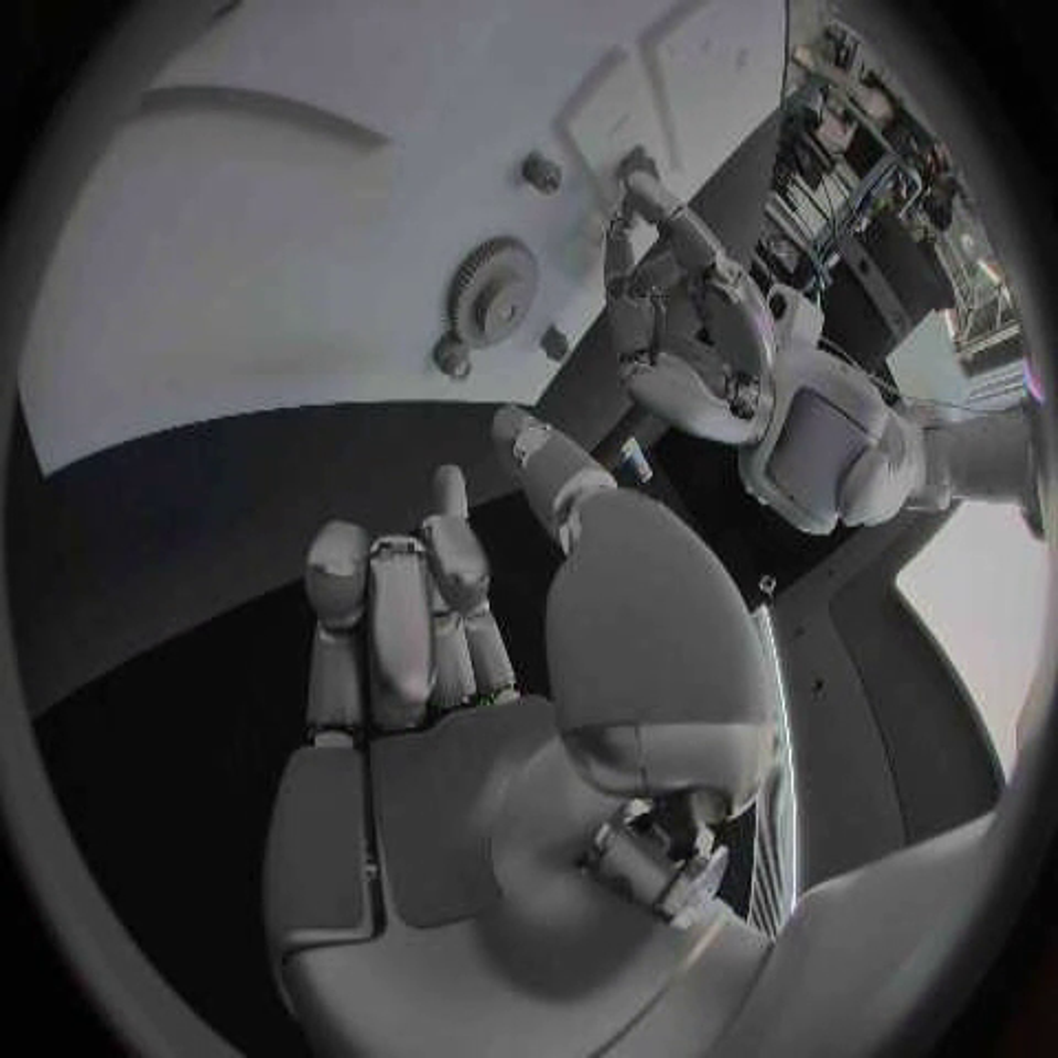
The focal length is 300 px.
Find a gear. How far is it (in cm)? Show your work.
Pixel: (492, 289)
Edge pixels: (467, 341), (517, 241)
Apparent span = sqrt((517 - 467)^2 + (341 - 241)^2) = 112 px
Real span: about 5.6 cm
Distance = focal length * real span / apparent span = 300 * 5.6 / 112 = 15.0 cm
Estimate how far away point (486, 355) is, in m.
0.209
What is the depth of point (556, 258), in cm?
17.1
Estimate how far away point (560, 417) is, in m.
0.430
